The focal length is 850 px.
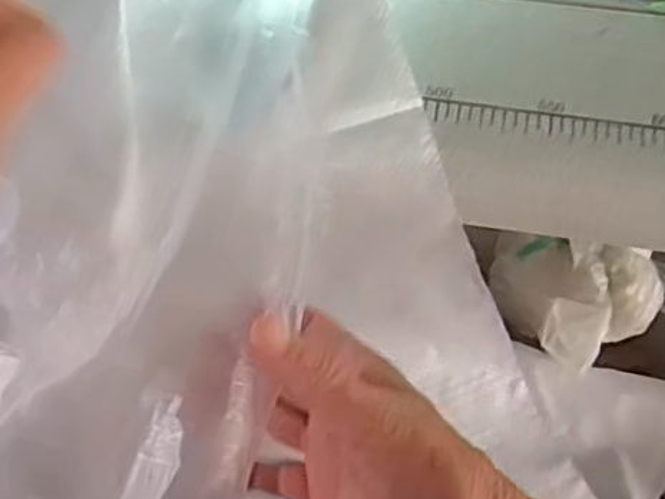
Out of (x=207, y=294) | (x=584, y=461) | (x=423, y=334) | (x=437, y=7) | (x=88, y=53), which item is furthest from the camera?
(x=584, y=461)

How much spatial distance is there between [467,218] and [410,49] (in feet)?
0.269

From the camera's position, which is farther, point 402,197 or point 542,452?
point 542,452

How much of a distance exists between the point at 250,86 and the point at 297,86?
0.067 feet

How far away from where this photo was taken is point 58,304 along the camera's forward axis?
34.1 centimetres

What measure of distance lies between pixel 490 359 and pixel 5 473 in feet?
0.842

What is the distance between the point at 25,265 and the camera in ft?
1.137

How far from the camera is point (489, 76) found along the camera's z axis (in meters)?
0.386

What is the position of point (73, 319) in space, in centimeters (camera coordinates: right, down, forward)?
(-10.2, 2.7, 33.7)

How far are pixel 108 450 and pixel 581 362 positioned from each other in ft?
1.065

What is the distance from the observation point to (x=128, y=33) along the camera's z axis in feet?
1.193

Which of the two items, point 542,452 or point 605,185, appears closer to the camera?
point 605,185

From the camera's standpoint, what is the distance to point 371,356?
1.160 ft

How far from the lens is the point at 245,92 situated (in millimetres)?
349

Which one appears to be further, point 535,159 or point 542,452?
point 542,452

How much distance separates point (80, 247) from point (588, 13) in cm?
25.5

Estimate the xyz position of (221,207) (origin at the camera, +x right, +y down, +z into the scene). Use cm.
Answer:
(-4.3, -1.6, 32.9)

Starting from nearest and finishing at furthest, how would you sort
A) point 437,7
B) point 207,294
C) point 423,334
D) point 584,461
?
point 207,294, point 437,7, point 423,334, point 584,461

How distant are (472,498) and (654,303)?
279 millimetres

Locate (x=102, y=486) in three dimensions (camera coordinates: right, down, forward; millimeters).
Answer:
(-83, 86, 310)

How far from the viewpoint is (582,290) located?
0.528m

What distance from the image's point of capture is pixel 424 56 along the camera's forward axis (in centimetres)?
38.9

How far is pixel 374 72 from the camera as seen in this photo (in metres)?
0.364
